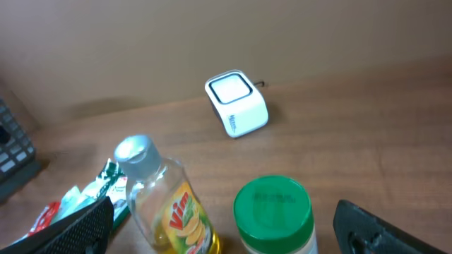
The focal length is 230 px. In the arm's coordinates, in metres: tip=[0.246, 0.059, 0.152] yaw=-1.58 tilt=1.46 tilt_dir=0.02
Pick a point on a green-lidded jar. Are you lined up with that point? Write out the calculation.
Green-lidded jar: pixel (273, 217)
Going straight down, the gripper lands: below the image
Error right in the image: about 0.017 m
Error up in the image: about 0.056 m
Image right, in the arm's axes = (cos(yaw), sin(yaw)) = (cos(-1.58), sin(-1.58)) = (-0.009, -1.000)
Image up, in the arm's axes = (-sin(yaw), cos(yaw)) = (1.000, -0.009)
Move = error right * image right + error up * image up = 0.017 * (-0.009, -1.000) + 0.056 * (1.000, -0.009) = (0.056, -0.018) m
New position = tip + move = (0.246, 0.059) + (0.056, -0.018) = (0.302, 0.041) m
Length of the move = sqrt(0.056^2 + (-0.018)^2) = 0.059 m
Lined up (within 0.02 m)? 0.059 >= 0.02, so no
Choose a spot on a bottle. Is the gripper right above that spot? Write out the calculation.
Bottle: pixel (167, 211)
Going straight down, the gripper lands: below the image
Error right in the image: about -0.067 m
Error up in the image: about 0.063 m
Image right, in the arm's axes = (cos(yaw), sin(yaw)) = (cos(-1.58), sin(-1.58)) = (-0.009, -1.000)
Image up, in the arm's axes = (-sin(yaw), cos(yaw)) = (1.000, -0.009)
Move = error right * image right + error up * image up = -0.067 * (-0.009, -1.000) + 0.063 * (1.000, -0.009) = (0.064, 0.066) m
New position = tip + move = (0.246, 0.059) + (0.064, 0.066) = (0.310, 0.125) m
Length of the move = sqrt(0.064^2 + 0.066^2) = 0.092 m
Lined up (within 0.02 m)? 0.092 >= 0.02, so no
